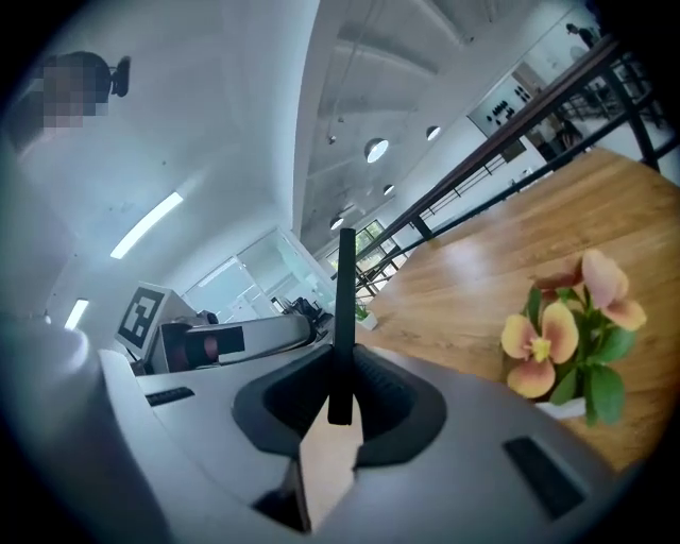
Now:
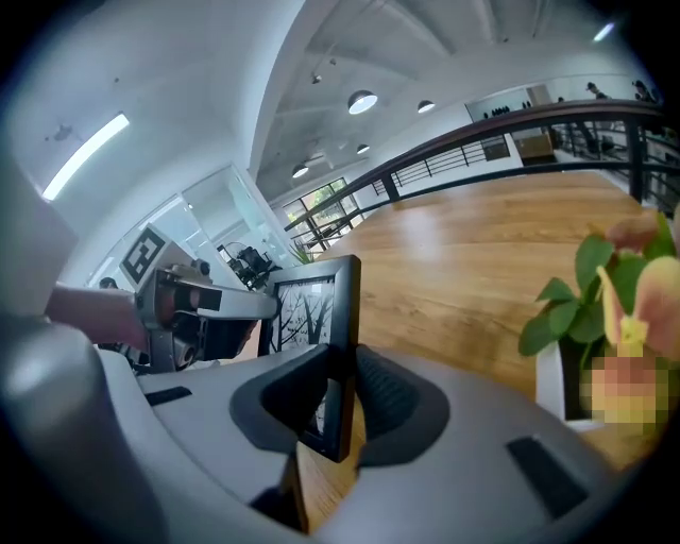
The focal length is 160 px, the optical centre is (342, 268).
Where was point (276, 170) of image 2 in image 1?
[316, 225]
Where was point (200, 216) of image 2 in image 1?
[254, 273]
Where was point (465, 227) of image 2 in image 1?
[489, 260]
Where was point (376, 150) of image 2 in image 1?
[401, 187]
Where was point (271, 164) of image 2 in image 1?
[310, 220]
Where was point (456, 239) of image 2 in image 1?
[481, 274]
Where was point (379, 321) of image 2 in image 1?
[423, 354]
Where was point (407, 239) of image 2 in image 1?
[442, 280]
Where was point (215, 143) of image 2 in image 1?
[260, 211]
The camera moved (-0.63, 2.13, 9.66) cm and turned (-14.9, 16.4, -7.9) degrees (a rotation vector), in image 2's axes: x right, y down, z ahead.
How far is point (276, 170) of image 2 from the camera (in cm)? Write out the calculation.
Match in image 1: (316, 225)
Lens distortion: too large to triangulate
Depth by eye: about 403.6 cm
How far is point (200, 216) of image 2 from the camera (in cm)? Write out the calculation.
Match in image 1: (254, 273)
Lens distortion: too large to triangulate
Depth by eye: about 230.7 cm
